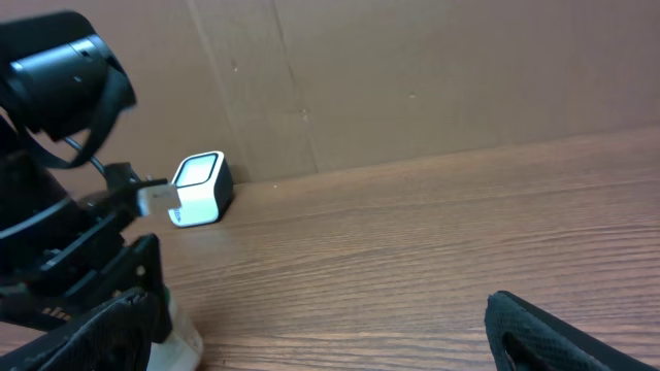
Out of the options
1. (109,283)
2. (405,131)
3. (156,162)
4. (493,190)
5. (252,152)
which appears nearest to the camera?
(109,283)

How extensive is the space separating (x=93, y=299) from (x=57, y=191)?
7.5 cm

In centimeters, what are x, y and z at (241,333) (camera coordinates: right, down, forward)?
(-8.6, 15.1, 33.5)

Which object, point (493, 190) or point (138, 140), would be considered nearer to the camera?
point (493, 190)

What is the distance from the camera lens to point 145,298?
0.092 metres

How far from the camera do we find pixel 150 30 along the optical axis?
23.07 inches

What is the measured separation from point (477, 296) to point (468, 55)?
0.379 meters

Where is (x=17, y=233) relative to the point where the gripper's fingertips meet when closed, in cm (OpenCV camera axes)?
(-17.6, -0.7, 9.3)

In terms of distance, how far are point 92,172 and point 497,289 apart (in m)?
0.862

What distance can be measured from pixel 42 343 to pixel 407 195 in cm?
47.3

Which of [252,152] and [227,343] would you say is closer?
[227,343]

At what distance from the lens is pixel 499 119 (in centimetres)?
55.5

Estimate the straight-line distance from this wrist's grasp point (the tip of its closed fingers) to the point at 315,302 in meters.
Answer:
0.271

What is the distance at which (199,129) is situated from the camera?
664 millimetres

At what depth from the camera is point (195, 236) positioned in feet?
1.774

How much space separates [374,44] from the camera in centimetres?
53.6

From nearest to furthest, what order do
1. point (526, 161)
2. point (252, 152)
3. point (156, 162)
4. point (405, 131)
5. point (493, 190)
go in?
point (493, 190) < point (526, 161) < point (405, 131) < point (252, 152) < point (156, 162)

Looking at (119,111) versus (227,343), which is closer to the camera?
(119,111)

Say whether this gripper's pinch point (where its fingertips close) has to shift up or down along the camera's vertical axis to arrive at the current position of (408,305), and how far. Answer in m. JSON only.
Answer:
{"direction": "down", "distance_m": 0.082}

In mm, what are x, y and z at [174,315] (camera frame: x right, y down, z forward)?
(-120, 104, 263)

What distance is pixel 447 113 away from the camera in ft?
1.860

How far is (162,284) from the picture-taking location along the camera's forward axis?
0.252 metres

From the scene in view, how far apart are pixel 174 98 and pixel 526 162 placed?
0.627 meters

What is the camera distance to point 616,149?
47.8cm

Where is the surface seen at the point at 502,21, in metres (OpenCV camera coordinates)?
(0.259, -0.240, 0.489)

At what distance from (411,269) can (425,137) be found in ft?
0.988

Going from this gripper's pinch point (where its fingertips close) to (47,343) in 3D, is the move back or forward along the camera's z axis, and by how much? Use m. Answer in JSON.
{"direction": "back", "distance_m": 0.031}
